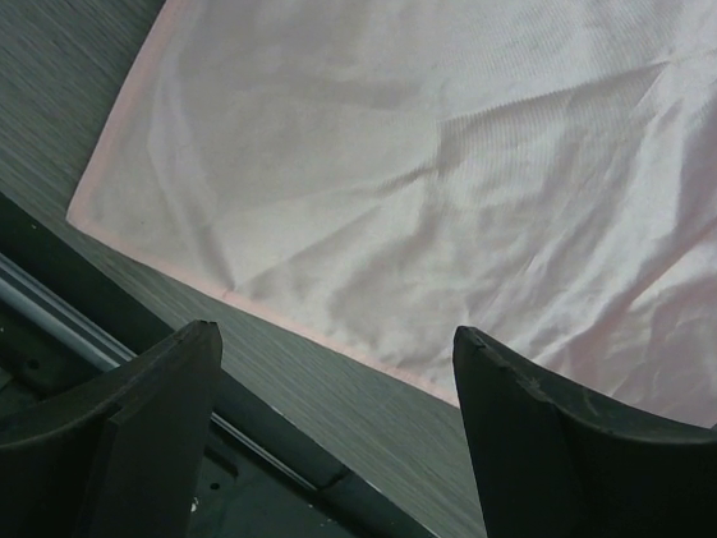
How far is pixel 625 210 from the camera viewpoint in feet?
1.029

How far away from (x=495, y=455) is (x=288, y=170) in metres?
0.196

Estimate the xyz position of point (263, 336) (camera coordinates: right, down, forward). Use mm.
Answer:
(-58, 41, 305)

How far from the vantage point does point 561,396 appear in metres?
0.090

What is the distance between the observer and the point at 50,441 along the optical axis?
0.214 feet

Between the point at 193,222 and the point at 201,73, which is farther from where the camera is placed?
the point at 193,222

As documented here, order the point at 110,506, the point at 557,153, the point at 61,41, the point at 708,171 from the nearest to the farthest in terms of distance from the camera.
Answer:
the point at 110,506 → the point at 61,41 → the point at 557,153 → the point at 708,171

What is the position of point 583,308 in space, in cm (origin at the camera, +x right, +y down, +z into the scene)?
(15.1, 2.6, 33.8)

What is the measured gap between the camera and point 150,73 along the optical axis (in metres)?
0.238

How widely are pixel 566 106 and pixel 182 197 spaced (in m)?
0.217

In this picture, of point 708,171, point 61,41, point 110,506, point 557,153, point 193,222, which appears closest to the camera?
point 110,506

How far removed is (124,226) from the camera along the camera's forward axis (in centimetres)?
26.5

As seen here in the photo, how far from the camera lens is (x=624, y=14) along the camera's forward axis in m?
0.267

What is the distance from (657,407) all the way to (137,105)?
413 millimetres

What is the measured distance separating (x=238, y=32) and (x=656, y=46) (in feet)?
0.735

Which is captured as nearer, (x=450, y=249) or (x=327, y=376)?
(x=450, y=249)

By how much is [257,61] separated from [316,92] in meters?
0.032

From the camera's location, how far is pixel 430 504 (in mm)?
388

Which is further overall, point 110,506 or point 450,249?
point 450,249

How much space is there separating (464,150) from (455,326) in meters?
0.113

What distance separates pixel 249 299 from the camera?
293 millimetres

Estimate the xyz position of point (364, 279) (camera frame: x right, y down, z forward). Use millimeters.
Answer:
(4, 6, 301)

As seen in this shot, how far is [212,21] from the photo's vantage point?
23.5cm
